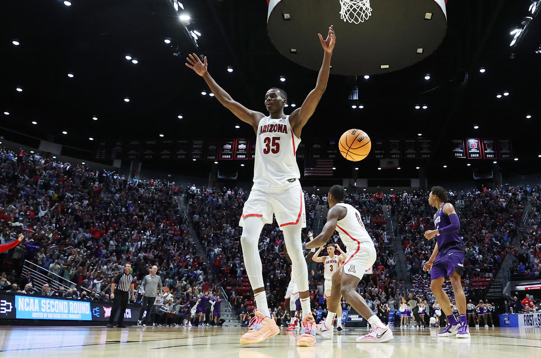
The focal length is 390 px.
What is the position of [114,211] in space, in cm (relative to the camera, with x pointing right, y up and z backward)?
(-780, -165, -1950)

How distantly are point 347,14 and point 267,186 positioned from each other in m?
4.76

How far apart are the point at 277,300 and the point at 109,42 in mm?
12146

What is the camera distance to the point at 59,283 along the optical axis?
1167cm

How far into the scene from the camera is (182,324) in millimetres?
13984

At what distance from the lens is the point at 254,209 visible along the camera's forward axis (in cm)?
318

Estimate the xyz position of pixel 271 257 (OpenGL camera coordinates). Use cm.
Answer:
(3, -372, -1847)

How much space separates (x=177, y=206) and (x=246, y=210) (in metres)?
21.0

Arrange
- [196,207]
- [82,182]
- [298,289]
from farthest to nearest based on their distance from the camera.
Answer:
1. [196,207]
2. [82,182]
3. [298,289]

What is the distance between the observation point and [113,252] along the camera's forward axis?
53.7 ft

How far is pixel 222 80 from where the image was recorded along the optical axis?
58.9 ft

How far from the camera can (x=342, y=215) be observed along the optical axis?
4.21m

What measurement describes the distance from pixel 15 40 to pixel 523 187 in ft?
99.6

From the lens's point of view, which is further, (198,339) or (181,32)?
(181,32)

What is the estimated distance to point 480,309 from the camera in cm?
1501

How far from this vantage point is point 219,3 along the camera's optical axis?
12734 mm

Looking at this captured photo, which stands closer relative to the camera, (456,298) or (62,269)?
(456,298)

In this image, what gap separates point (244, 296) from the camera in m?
17.3

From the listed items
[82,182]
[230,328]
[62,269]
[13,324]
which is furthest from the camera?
[82,182]

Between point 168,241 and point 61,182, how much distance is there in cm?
593

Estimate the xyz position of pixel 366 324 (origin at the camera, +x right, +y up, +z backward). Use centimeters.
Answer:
(378, -569, -1528)

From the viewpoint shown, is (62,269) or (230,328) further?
(62,269)

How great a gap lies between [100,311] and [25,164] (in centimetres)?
1078
